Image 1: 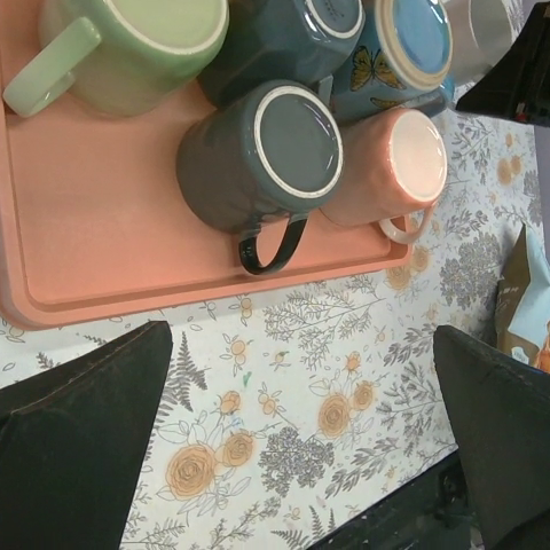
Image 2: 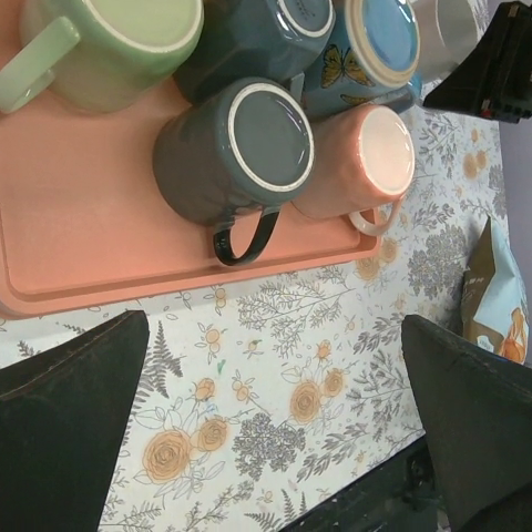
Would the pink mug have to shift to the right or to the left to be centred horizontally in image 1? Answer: left
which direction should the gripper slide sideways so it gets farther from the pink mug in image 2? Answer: left
